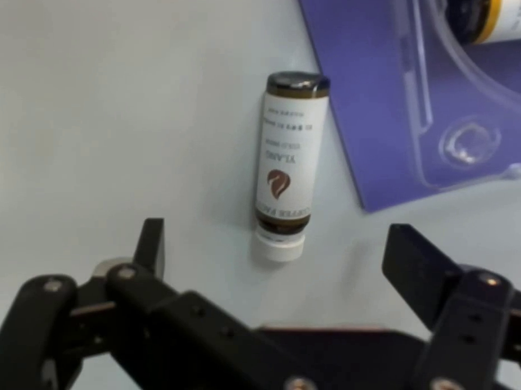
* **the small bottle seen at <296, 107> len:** 3.3 inches
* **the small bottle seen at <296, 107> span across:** 0.9 inches
